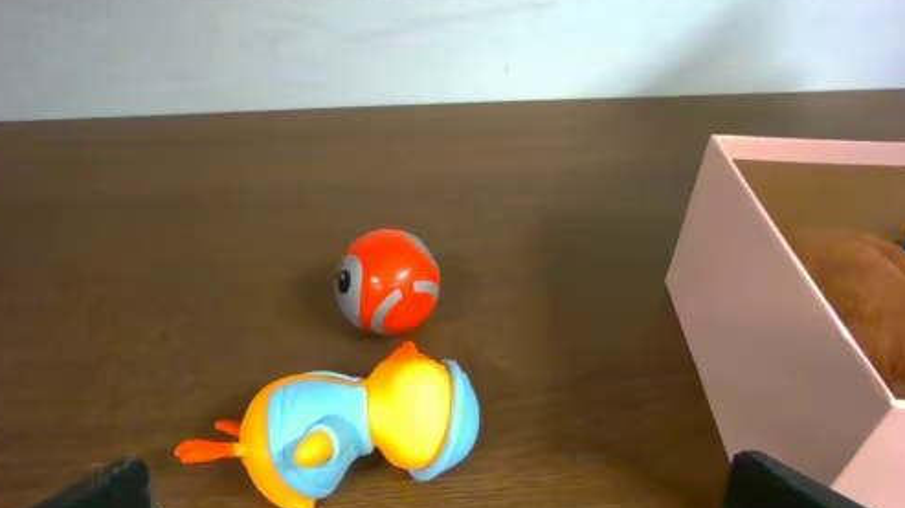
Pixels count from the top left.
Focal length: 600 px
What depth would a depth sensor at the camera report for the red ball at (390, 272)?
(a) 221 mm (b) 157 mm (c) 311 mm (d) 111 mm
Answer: c
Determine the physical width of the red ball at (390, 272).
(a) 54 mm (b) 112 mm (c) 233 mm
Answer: a
